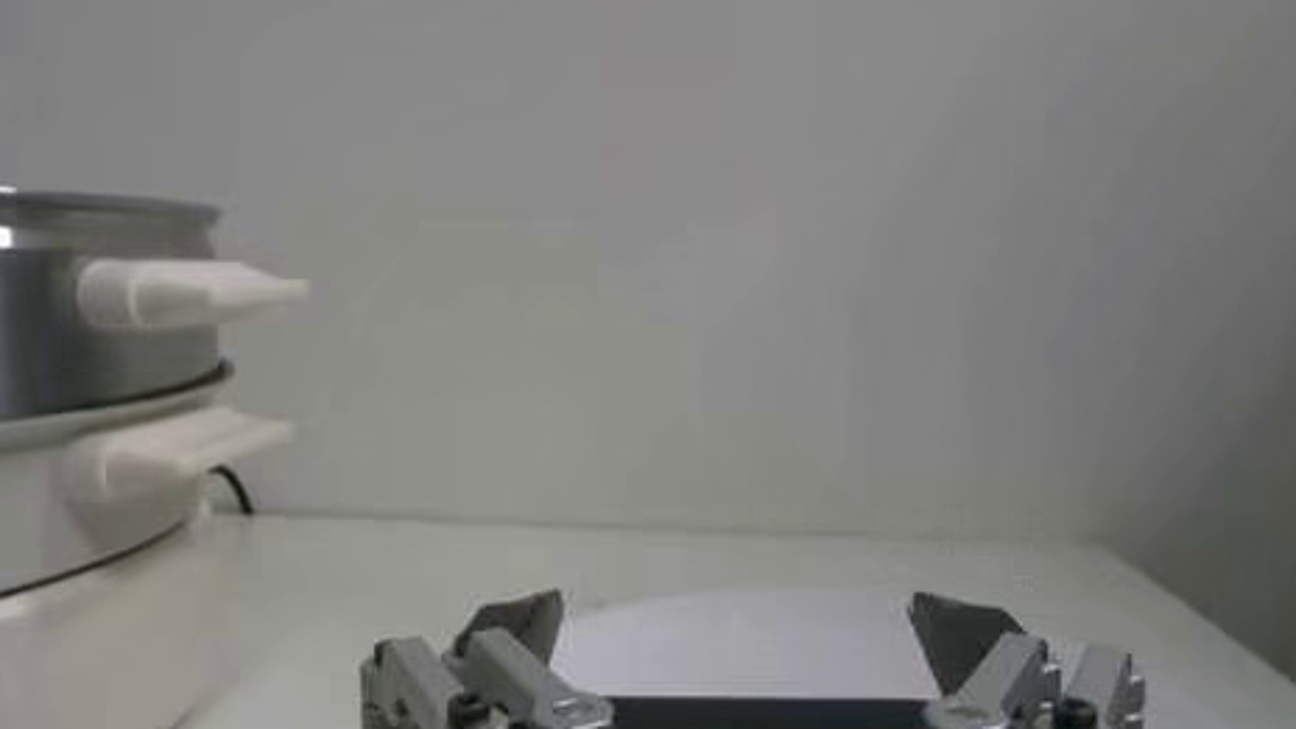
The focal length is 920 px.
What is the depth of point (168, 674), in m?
0.366
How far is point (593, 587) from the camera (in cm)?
57.1
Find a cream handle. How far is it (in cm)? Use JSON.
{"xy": [149, 456], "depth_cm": 31.5}
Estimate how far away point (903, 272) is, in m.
0.666
